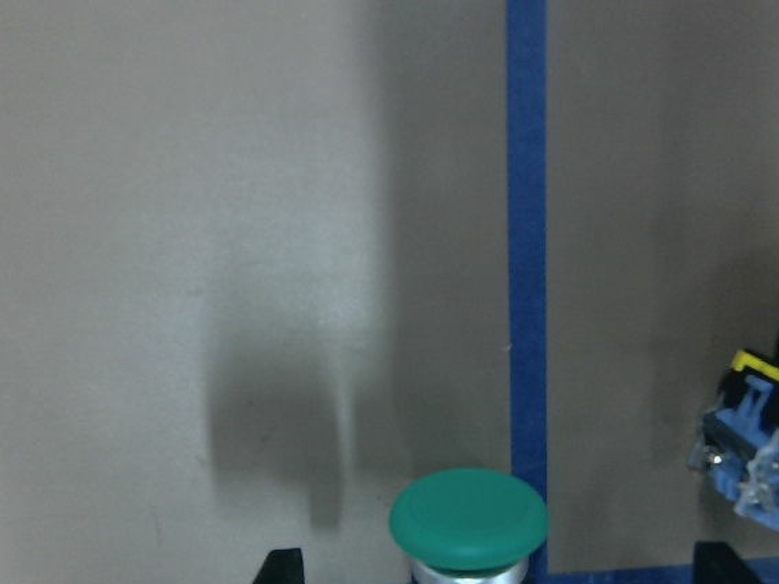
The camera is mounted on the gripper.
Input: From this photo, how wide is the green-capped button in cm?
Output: ~3.7 centimeters
